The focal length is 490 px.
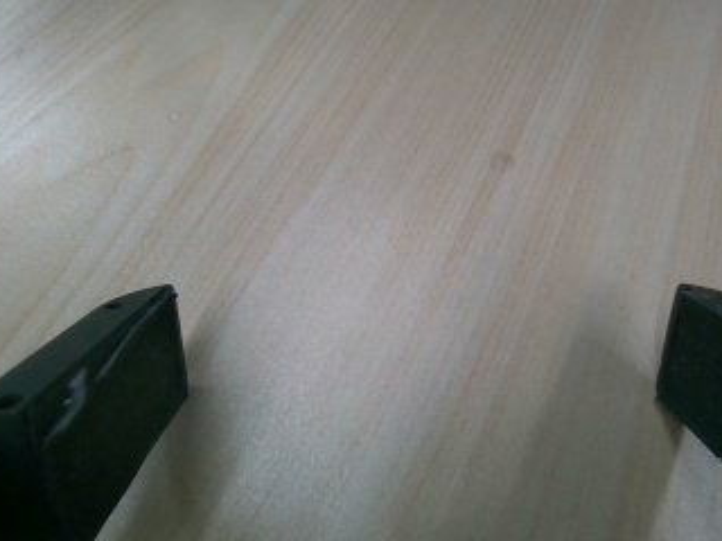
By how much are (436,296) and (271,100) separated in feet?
0.23

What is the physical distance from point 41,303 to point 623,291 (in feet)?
0.42

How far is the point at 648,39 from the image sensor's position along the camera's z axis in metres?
0.14

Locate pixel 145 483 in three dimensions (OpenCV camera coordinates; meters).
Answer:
(-0.040, 0.039, 0.091)

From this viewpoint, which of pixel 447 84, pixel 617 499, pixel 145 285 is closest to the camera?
pixel 617 499

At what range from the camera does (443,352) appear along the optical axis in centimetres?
10.1

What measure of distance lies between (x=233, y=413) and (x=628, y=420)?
0.253 feet

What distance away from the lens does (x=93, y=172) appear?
0.402 ft

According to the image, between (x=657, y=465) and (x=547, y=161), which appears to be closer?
(x=657, y=465)

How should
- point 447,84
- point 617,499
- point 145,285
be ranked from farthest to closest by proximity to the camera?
1. point 447,84
2. point 145,285
3. point 617,499

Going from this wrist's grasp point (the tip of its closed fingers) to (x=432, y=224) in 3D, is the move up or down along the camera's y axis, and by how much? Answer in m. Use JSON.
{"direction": "up", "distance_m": 0.018}

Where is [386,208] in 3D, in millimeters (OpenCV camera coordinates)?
(6, -15, 117)

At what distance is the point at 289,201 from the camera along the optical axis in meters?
0.12

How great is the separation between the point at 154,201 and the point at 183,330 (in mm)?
35

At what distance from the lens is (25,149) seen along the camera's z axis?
0.414ft

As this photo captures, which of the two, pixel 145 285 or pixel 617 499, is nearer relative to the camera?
pixel 617 499

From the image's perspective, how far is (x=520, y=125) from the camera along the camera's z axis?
0.13 meters

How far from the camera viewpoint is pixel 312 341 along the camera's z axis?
10.3 centimetres

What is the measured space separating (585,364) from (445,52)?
95 millimetres

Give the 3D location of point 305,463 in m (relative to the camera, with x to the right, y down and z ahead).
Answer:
(-0.010, 0.036, 0.092)

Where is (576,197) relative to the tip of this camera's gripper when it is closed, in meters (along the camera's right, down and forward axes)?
(0.040, -0.025, 0.004)

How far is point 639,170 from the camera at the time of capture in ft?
0.40

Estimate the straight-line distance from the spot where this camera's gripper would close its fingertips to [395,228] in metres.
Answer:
0.02

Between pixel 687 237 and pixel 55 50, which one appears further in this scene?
pixel 55 50

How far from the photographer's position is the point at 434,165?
0.12 metres

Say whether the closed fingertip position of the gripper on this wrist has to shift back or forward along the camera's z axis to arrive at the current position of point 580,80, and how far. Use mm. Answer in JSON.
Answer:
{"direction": "forward", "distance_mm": 22}

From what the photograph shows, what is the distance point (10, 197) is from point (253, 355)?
0.07 metres
